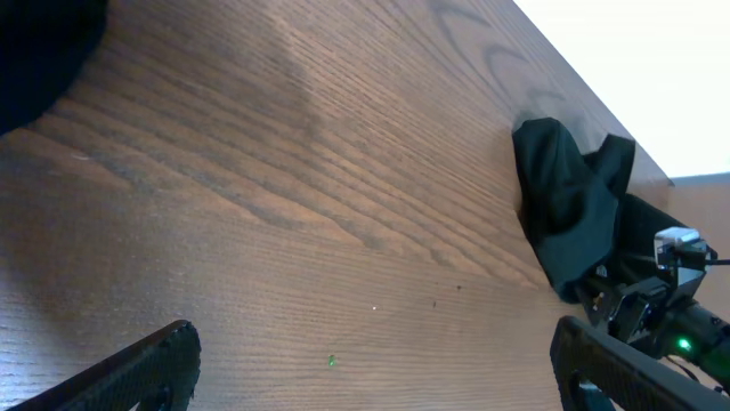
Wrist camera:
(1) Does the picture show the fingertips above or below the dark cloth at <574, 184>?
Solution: Below
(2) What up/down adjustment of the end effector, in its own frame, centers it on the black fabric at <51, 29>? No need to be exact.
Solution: Up 71 mm
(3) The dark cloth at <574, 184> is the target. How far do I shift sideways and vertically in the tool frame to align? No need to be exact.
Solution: Right 250 mm / down 101 mm
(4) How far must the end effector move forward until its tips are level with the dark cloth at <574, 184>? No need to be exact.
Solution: 343 mm
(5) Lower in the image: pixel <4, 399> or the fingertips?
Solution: Pixel <4, 399>
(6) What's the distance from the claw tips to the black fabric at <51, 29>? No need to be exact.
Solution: 191 mm
